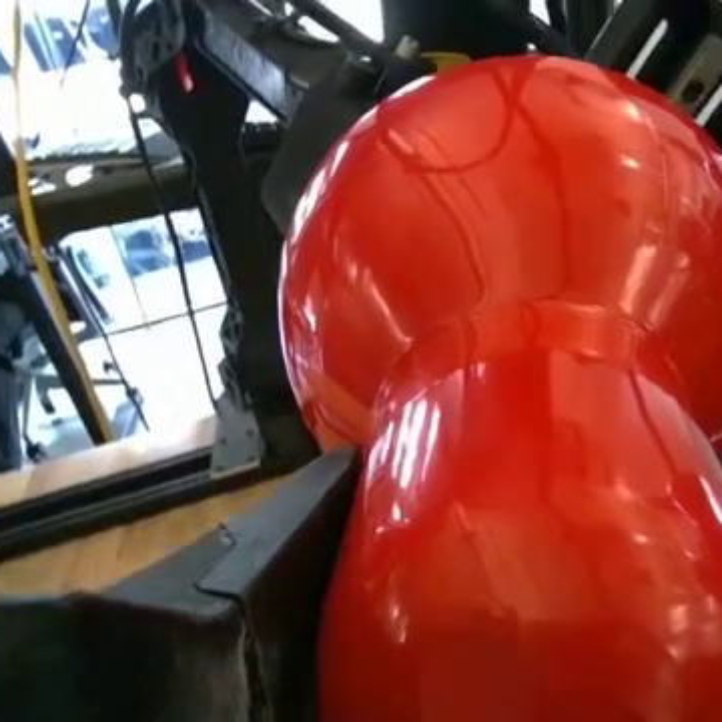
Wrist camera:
tool-frame planar end effector move to the red lamp shade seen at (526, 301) (cm; use signs: + is right and up)	(+0.0, +3.1)
